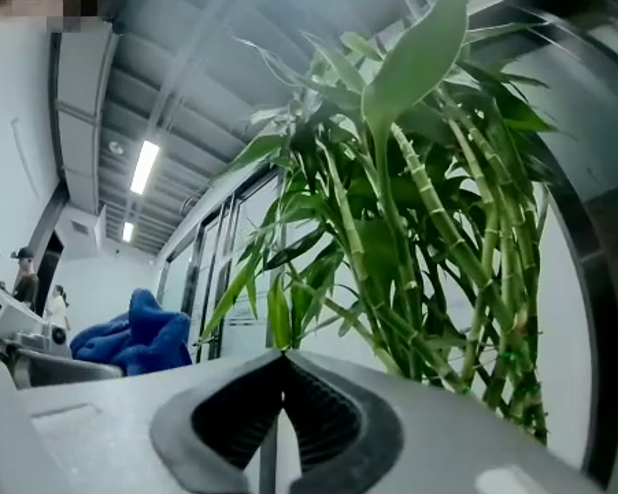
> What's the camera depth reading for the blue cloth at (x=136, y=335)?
0.11 m.
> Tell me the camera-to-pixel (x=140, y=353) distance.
0.10 m.
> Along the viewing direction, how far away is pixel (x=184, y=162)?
2.51 m.
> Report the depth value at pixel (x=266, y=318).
1.16 m.
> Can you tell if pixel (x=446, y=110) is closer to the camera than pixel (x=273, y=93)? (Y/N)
Y.
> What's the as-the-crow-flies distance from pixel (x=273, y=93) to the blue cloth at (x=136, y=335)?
2.43 m.
